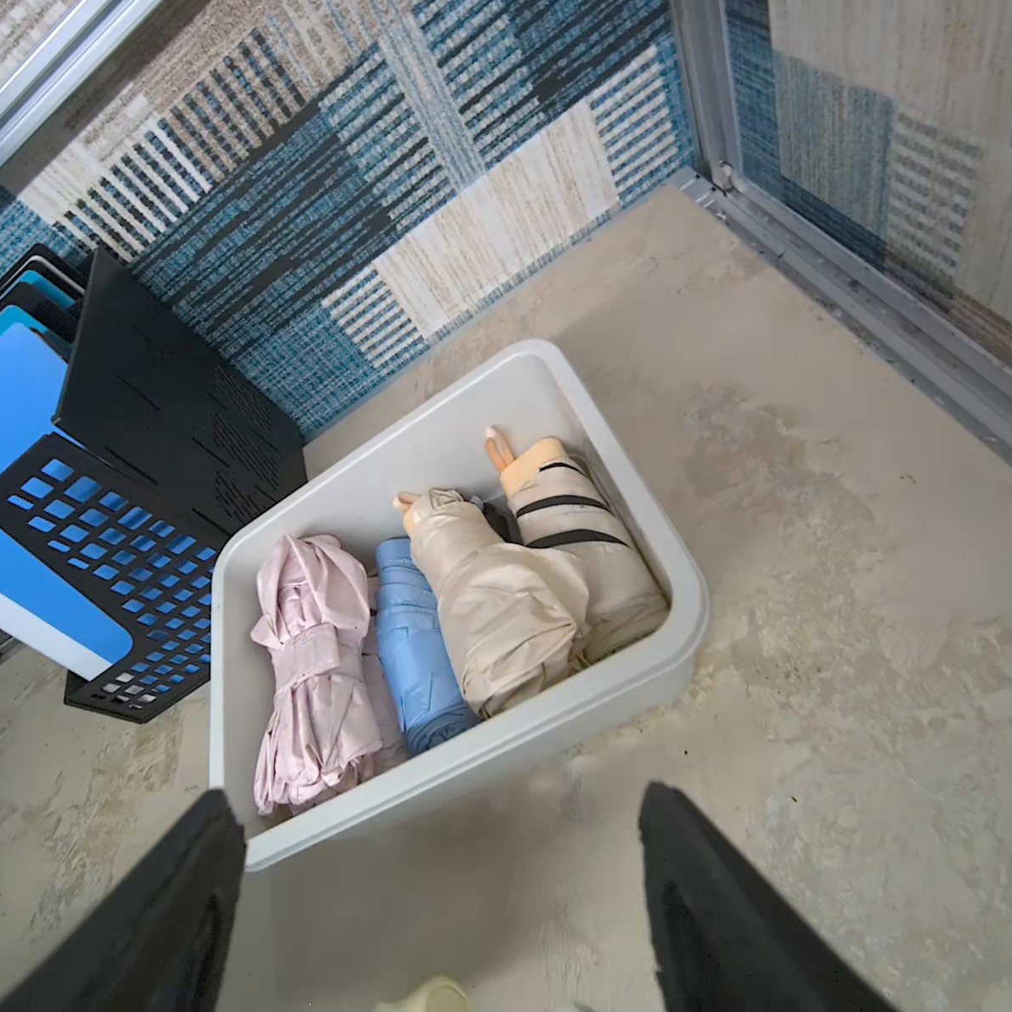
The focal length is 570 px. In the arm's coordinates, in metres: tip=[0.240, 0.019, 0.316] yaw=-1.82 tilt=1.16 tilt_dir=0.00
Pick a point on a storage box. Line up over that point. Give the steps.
Storage box: at (524, 395)
Spot straight below the gripper: (717, 911)
Error right in the picture ≈ -0.036 m
Error up in the picture ≈ 0.275 m
Picture right, in the arm's axes = (cos(yaw), sin(yaw)) = (cos(-1.82), sin(-1.82)) = (-0.247, -0.969)
Picture up, in the arm's axes = (-sin(yaw), cos(yaw)) = (0.969, -0.247)
Move = error right × picture right + error up × picture up = -0.036 × (-0.247, -0.969) + 0.275 × (0.969, -0.247) = (0.275, -0.033) m
Goal = tip + move = (0.240, 0.019) + (0.275, -0.033) = (0.515, -0.014) m
Distance to move = √(0.275² + (-0.033)²) = 0.277 m
Already lined up (within 0.02 m)? 0.277 ≥ 0.02, so no
